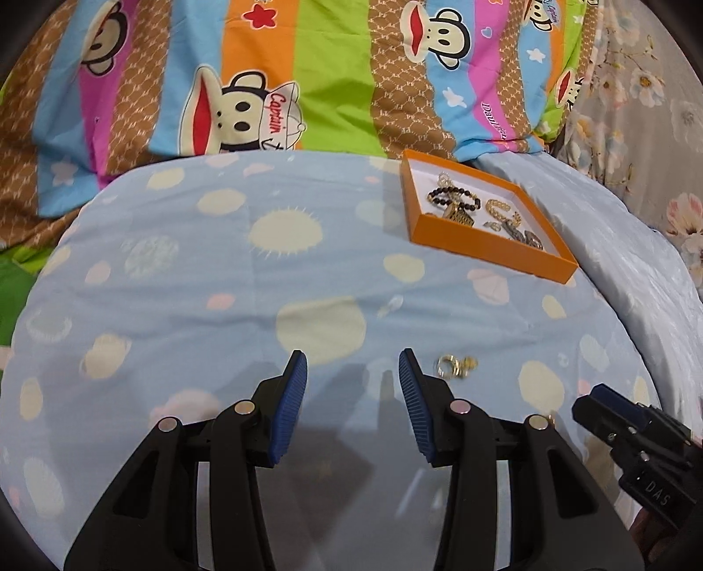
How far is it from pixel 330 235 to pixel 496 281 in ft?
0.52

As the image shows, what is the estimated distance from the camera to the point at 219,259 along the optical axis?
7.36 inches

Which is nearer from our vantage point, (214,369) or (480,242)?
(214,369)

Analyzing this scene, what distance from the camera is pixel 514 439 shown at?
6.3 centimetres

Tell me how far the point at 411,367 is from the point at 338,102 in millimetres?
475

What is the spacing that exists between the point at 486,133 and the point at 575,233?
31.4 centimetres

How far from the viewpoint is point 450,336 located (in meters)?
0.17

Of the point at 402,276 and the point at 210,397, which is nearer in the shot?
the point at 210,397

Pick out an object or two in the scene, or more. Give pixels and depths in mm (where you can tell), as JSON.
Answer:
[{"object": "black bead bracelet", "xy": [453, 196]}, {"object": "orange box", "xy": [491, 251], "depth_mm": 235}, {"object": "light blue bedsheet", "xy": [220, 281], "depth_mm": 173}, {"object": "striped monkey-print blanket", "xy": [334, 88], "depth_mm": 384}]

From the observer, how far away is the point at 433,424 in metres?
0.07

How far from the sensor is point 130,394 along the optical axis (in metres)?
0.11

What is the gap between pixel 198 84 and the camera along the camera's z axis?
0.29 m

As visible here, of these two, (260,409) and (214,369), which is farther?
(214,369)

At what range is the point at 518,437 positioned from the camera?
2.48 inches

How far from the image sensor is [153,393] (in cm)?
11.1

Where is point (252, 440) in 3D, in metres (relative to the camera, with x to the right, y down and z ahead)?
(-0.028, 0.044, 0.065)

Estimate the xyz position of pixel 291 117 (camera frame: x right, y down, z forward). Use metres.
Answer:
(-0.103, -0.292, 0.399)

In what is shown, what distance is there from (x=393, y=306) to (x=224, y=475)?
0.493 ft
